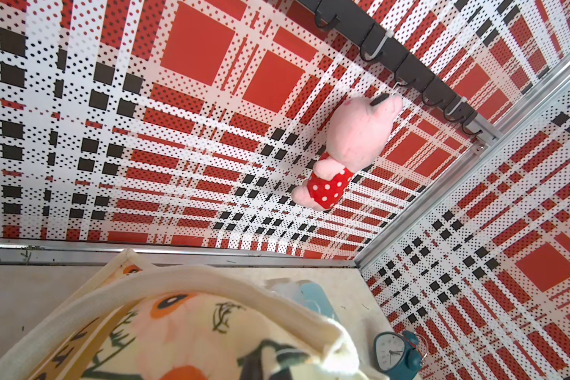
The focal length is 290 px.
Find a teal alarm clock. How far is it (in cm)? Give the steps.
Location: (398, 357)
Endpoints: (376, 362), (421, 354)
Size in pixels = sqrt((421 - 376)^2 + (362 - 354)^2) = 46 px
Real size: about 8.9 cm
Depth = focal length * real size / size in pixels = 290 * 8.9 / 46 = 56.1 cm
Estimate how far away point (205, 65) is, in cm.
35.5
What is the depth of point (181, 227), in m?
0.57
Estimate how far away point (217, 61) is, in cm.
35.7
